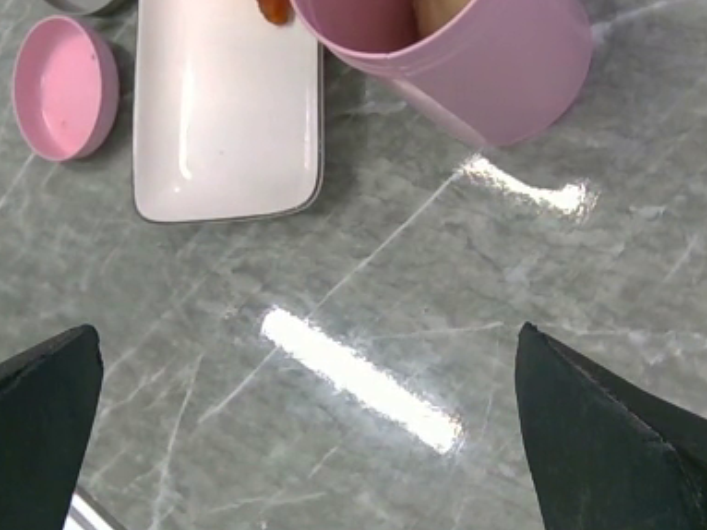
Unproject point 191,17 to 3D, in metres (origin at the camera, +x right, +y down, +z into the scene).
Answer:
(-0.119, -0.181, 0.523)

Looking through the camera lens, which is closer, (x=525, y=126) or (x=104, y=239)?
(x=525, y=126)

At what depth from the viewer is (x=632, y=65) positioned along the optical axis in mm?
395

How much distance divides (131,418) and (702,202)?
1.332ft

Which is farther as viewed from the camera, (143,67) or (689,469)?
(143,67)

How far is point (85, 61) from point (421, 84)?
1.191 feet

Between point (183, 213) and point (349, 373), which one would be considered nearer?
point (349, 373)

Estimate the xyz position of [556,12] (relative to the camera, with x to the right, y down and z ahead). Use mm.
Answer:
(93, -116, 333)

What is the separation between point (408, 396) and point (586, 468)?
13.10 inches

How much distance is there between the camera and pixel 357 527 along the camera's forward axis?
1.465ft

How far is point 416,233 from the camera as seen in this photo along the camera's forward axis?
1.458ft

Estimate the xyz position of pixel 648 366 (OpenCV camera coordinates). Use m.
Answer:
(0.152, 0.052, 0.380)

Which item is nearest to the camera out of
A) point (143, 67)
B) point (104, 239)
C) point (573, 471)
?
point (573, 471)

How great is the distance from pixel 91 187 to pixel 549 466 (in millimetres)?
518

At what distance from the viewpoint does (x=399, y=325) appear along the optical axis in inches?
17.48

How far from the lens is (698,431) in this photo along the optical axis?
0.092 m

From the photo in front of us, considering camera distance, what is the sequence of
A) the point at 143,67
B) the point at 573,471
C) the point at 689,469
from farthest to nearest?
the point at 143,67
the point at 573,471
the point at 689,469

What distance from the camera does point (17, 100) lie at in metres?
0.585

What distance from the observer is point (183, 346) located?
0.519m

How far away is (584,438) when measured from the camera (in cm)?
11.0

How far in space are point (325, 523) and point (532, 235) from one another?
0.717 ft

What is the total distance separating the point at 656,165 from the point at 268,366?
26.6cm

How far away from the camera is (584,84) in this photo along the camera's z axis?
40.6 centimetres
